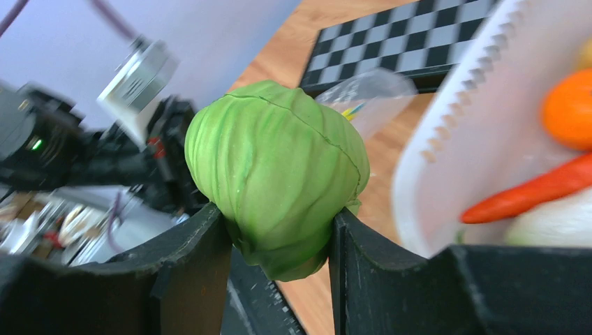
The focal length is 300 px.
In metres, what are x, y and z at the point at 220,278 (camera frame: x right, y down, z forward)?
(-0.028, 0.043, 0.114)

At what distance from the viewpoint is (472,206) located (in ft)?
1.001

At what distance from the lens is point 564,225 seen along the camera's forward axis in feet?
0.772

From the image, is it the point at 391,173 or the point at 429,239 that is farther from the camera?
the point at 391,173

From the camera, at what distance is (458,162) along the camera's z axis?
0.890 feet

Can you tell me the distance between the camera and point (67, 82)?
661 millimetres

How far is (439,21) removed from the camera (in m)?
0.427

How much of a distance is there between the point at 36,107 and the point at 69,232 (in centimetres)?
88.6

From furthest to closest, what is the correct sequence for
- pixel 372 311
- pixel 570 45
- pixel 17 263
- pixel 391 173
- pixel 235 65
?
pixel 235 65
pixel 391 173
pixel 570 45
pixel 372 311
pixel 17 263

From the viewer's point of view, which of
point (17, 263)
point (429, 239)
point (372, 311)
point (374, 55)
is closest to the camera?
point (17, 263)

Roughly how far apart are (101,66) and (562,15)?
0.800 m

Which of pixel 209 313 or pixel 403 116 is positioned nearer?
pixel 209 313

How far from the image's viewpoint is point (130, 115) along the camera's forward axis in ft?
0.727

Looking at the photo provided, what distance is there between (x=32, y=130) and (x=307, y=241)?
8.34 inches

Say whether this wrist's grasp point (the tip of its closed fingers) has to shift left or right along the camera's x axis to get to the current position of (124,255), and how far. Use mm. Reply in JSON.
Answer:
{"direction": "left", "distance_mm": 38}

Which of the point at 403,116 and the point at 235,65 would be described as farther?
the point at 235,65

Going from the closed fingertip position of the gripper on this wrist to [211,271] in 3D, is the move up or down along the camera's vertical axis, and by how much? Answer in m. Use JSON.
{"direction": "down", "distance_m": 0.018}

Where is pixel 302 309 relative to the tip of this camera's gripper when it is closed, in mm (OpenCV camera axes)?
(19, 176, 253)

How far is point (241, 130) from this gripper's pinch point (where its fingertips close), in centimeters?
5.3

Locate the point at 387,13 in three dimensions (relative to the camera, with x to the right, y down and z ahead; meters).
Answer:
(0.159, -0.257, 0.503)

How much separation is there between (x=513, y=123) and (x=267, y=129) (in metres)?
0.304

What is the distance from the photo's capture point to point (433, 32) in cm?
42.6

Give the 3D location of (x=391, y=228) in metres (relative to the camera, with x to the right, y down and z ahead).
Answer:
(0.124, 0.080, 0.379)

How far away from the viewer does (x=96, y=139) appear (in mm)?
269

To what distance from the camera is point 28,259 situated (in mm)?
37

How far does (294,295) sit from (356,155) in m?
0.352

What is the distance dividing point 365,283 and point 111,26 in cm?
79.1
